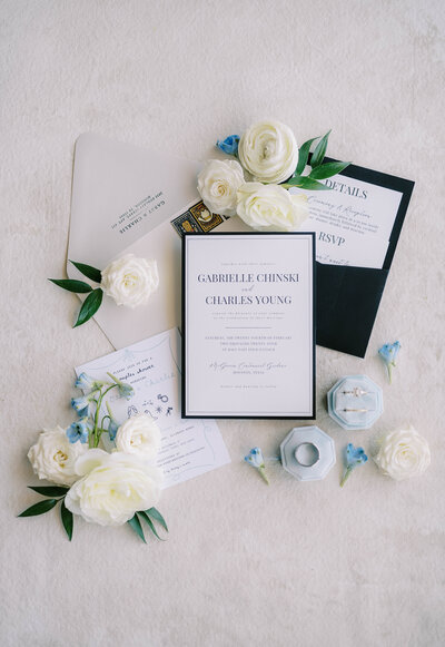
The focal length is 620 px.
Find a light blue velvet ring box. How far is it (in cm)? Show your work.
Location: (355, 402)
Opposite edges: (327, 408), (382, 396)
Apparent span = √((382 − 327)² + (408 − 396)²) = 56 px
Physical span ≈ 5.3 cm
Depth = focal length × physical span / apparent span = 620 × 5.3 / 56 = 58.7 cm
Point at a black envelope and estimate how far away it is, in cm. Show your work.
Location: (356, 283)
Opposite edges: (336, 350), (387, 176)
Apparent span = √((387 − 336)² + (350 − 176)²) = 181 px
Physical span ≈ 17.5 cm
Depth = focal length × physical span / apparent span = 620 × 17.5 / 181 = 59.9 cm
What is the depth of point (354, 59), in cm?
61.3
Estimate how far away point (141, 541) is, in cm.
60.3
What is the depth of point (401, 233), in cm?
61.0
